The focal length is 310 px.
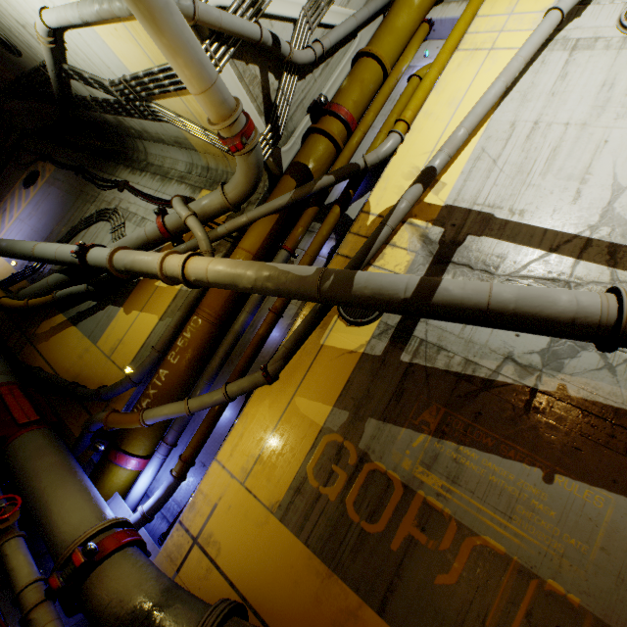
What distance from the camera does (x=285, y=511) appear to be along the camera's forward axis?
4.42 metres

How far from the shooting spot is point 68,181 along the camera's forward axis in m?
10.8

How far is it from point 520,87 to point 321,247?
4.43 m

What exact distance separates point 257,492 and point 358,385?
7.16 ft

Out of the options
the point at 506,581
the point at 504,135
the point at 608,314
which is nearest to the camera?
the point at 608,314

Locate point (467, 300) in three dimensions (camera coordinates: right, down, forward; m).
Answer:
(1.65, -0.14, 3.36)

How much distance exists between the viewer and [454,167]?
5418 mm

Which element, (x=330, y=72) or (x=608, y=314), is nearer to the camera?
(x=608, y=314)

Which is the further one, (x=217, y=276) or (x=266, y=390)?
(x=266, y=390)

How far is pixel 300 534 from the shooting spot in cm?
425

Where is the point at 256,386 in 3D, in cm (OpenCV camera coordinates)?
(-90, 114, 491)

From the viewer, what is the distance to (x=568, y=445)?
3.57 m

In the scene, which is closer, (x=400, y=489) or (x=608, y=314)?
(x=608, y=314)

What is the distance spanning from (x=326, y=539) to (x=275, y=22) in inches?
326

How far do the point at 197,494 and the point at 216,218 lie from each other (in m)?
5.22

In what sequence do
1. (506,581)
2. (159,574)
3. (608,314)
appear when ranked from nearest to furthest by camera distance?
(608,314)
(506,581)
(159,574)

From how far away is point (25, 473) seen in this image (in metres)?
4.75

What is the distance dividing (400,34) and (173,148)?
239 inches

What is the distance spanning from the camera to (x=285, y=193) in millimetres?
6363

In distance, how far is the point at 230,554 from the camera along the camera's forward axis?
177 inches

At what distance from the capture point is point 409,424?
4.24m

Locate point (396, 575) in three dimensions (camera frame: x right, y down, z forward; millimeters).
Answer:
(981, 3107, 3717)

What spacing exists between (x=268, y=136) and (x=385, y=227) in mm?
3205
